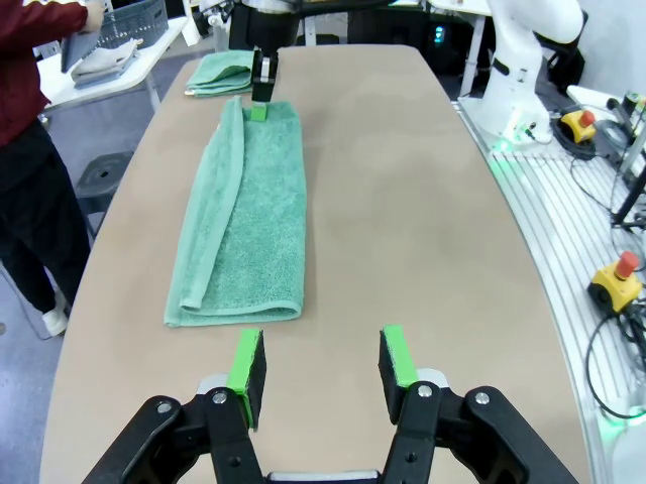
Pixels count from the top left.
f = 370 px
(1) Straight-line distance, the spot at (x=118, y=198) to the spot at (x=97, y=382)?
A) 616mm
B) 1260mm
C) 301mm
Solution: C)
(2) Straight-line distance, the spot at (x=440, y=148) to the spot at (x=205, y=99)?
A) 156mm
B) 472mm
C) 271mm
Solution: B)
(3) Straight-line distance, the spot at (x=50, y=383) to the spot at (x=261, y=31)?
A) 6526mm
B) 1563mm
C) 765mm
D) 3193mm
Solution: B)
